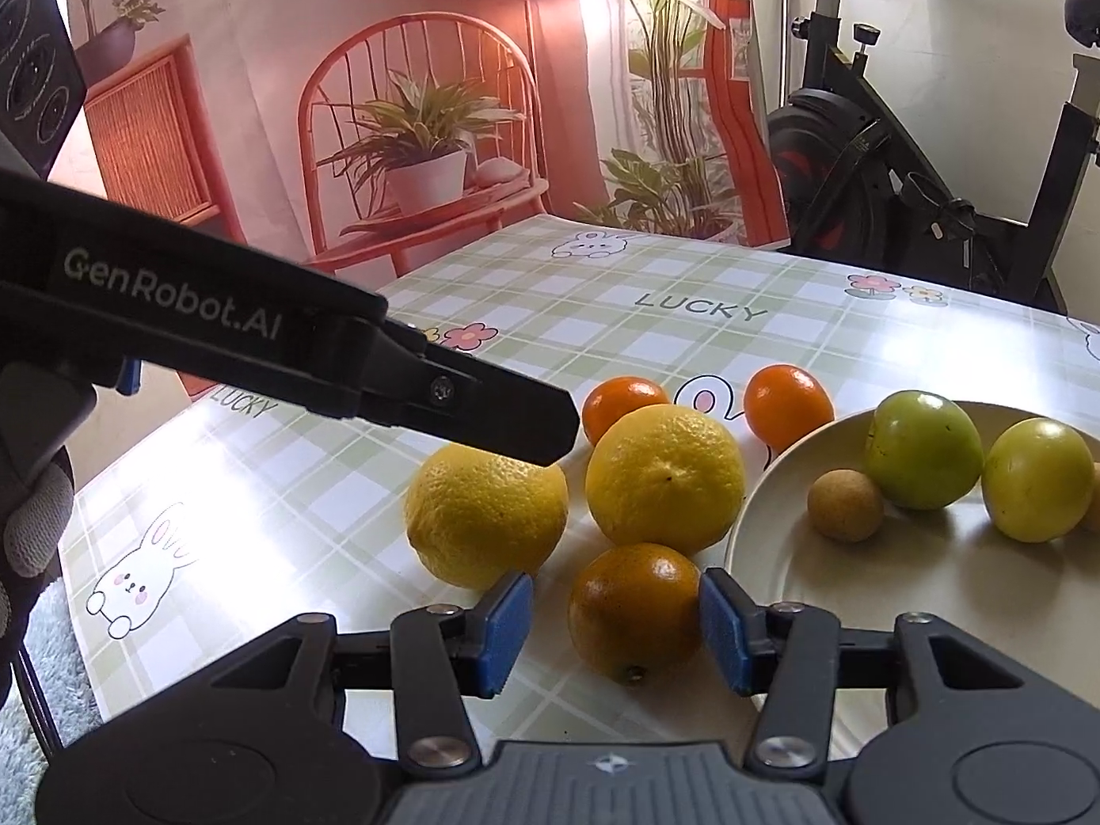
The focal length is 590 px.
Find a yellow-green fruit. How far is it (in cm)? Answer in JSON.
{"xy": [485, 516], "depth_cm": 18.7}
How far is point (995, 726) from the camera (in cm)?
5.3
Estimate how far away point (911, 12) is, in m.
0.95
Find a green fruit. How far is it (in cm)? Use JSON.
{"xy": [925, 455], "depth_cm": 19.4}
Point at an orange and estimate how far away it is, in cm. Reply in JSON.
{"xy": [784, 402], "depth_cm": 24.6}
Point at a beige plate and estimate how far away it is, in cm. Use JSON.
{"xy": [1083, 609], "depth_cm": 15.7}
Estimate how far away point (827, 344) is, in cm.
33.6
